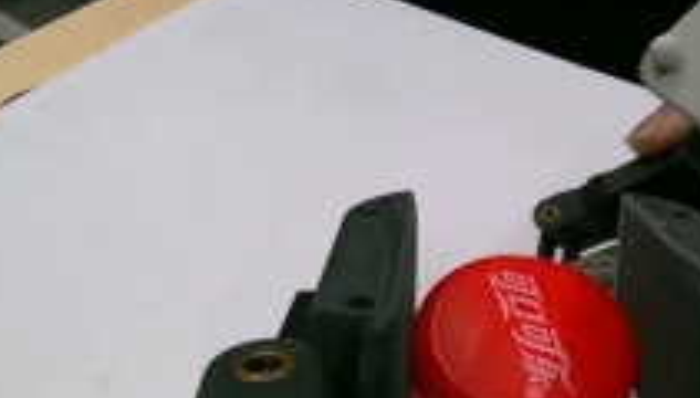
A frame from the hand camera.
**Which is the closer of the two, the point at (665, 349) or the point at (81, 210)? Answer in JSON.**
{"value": "point at (665, 349)"}

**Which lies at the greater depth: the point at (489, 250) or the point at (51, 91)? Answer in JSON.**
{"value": "point at (51, 91)"}

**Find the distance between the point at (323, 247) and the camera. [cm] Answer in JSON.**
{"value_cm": 41.6}

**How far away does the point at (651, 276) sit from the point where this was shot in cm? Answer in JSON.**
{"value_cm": 9.2}

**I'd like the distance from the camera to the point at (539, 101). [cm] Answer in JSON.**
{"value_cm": 51.1}

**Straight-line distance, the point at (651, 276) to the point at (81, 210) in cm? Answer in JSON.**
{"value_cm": 40.0}

